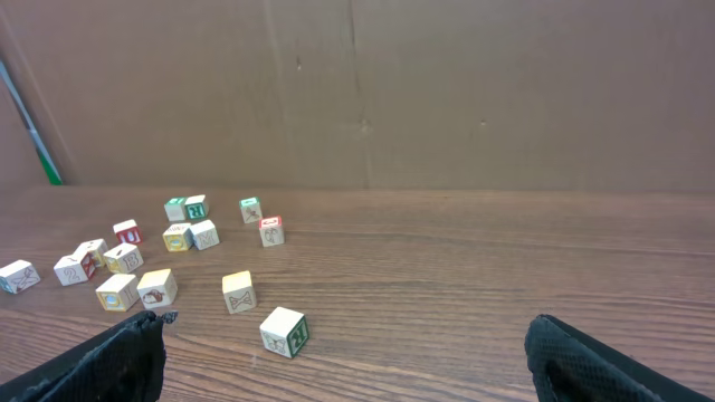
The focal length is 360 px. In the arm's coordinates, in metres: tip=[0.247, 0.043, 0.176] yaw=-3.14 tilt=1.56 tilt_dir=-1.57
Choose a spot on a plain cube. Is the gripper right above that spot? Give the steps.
Plain cube: at (158, 288)
Where the gripper would land: below the image
Gap right in the image ≈ -0.237 m
Gap up in the image ≈ 0.247 m
Image right, in the arm's axes = (cos(yaw), sin(yaw)) = (cos(-3.14), sin(-3.14)) = (-1.000, -0.002)
Image up, in the arm's axes = (-sin(yaw), cos(yaw)) = (0.002, -1.000)
Move = gap right · image right + gap up · image up = -0.237 · (-1.000, -0.002) + 0.247 · (0.002, -1.000) = (0.237, -0.247) m
New position = tip + move = (0.247, 0.043) + (0.237, -0.247) = (0.484, -0.204) m
Length of the move = √(0.237² + (-0.247)²) = 0.342 m
Lined up (within 0.02 m)? 0.342 ≥ 0.02, so no
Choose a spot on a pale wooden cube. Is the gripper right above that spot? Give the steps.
Pale wooden cube: at (284, 327)
Where the gripper would land: below the image
Gap right in the image ≈ -0.078 m
Gap up in the image ≈ 0.169 m
Image right, in the arm's axes = (cos(yaw), sin(yaw)) = (cos(-3.14), sin(-3.14)) = (-1.000, -0.002)
Image up, in the arm's axes = (-sin(yaw), cos(yaw)) = (0.002, -1.000)
Move = gap right · image right + gap up · image up = -0.078 · (-1.000, -0.002) + 0.169 · (0.002, -1.000) = (0.078, -0.169) m
New position = tip + move = (0.247, 0.043) + (0.078, -0.169) = (0.325, -0.126) m
Length of the move = √(0.078² + (-0.169)²) = 0.186 m
Lined up (within 0.02 m)? 0.186 ≥ 0.02, so no
